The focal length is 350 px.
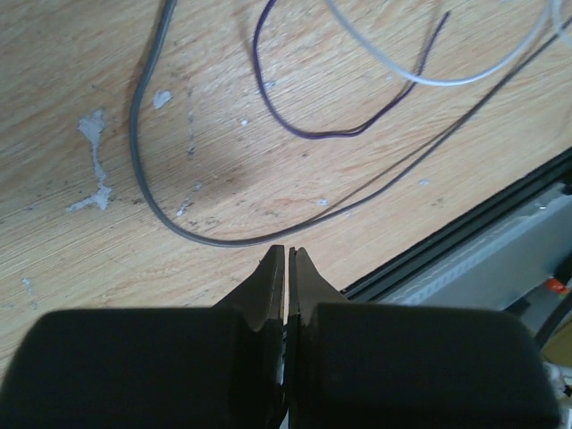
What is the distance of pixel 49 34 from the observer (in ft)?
0.31

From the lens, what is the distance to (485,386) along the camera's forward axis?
0.097 ft

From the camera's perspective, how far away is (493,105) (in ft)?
0.73

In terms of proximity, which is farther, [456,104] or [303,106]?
[456,104]

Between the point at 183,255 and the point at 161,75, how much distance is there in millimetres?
88

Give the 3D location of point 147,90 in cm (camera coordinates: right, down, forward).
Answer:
(-4.6, -4.1, 11.5)

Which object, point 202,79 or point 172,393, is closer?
point 172,393

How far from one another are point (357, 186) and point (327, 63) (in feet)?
0.27

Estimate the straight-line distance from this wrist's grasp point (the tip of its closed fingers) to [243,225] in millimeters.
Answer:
36

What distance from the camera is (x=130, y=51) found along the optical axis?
10.5 centimetres

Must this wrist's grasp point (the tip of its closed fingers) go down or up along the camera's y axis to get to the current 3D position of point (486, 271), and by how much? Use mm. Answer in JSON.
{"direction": "down", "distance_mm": 56}

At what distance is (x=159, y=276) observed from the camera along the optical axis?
173 millimetres

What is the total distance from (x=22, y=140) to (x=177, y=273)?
93 millimetres

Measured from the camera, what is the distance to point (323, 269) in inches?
9.87

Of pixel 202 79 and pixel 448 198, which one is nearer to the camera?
pixel 202 79

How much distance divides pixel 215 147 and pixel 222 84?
0.086ft

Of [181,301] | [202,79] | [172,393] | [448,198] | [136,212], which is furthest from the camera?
[448,198]

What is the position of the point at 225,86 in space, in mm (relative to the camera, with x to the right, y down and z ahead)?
(-22, -47, 127)

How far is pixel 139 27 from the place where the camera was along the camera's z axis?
102 millimetres

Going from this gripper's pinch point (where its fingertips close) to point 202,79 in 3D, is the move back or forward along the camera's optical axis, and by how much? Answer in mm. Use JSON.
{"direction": "back", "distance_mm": 28}

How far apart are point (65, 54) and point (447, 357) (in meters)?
0.12

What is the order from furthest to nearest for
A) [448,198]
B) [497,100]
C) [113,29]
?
[448,198] → [497,100] → [113,29]

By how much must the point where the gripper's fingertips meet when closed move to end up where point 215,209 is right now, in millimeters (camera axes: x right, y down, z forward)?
(-27, -21, 14)

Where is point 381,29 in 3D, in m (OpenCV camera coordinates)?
(0.039, -0.077, 0.144)

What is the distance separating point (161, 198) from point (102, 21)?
0.221 ft

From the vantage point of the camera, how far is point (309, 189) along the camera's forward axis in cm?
18.7

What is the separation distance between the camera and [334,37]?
13.6cm
